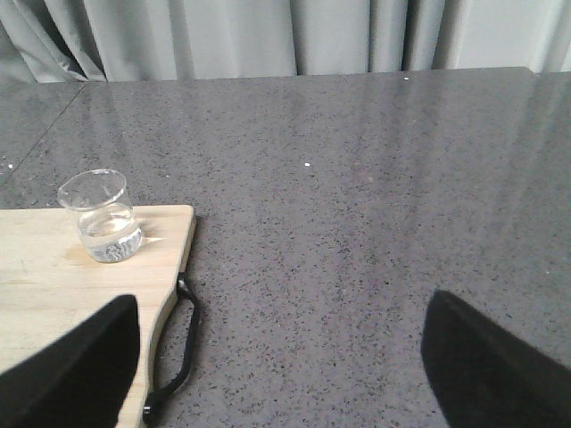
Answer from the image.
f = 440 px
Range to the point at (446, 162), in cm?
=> Roughly 47.6 cm from the viewpoint.
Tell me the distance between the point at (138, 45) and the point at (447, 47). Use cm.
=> My estimate is 46.3 cm.
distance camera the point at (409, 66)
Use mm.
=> The point at (409, 66) sits about 681 mm away.
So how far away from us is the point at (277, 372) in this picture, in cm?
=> Roughly 29.2 cm from the viewpoint.
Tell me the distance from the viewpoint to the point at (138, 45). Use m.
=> The point at (138, 45) sits about 0.653 m away.
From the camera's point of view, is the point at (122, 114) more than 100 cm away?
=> No.
